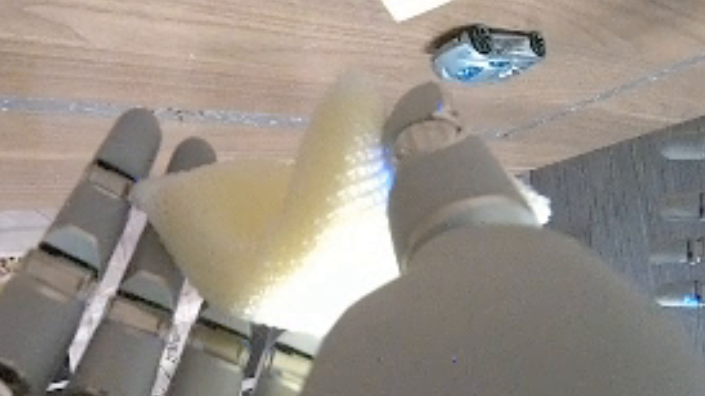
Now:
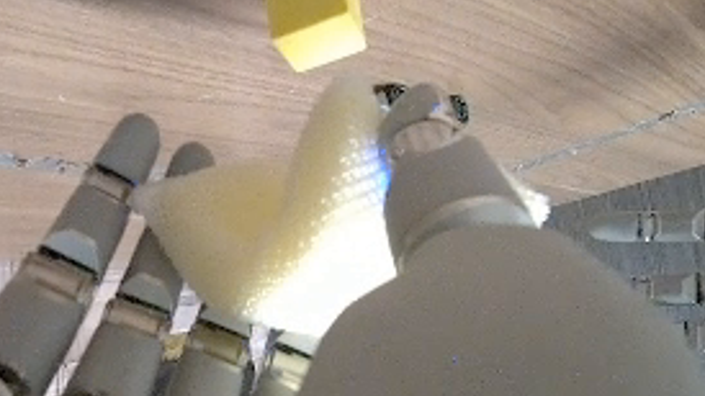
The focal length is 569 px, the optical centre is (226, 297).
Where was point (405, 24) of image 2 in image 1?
out of view
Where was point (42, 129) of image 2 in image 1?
[173, 84]
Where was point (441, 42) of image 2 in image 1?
out of view
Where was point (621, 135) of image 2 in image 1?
[702, 59]
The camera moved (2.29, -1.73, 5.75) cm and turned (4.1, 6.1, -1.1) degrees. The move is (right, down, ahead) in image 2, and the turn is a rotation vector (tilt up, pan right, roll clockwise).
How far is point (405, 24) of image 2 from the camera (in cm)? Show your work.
Same point in image 1: out of view, so can't triangulate
Estimated depth ≈ 22.5 cm
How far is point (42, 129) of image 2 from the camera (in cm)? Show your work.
Same point in image 1: (173, 84)
Lens distortion: small, but non-square pixels can throw off triangulation
Estimated depth ≈ 27.1 cm
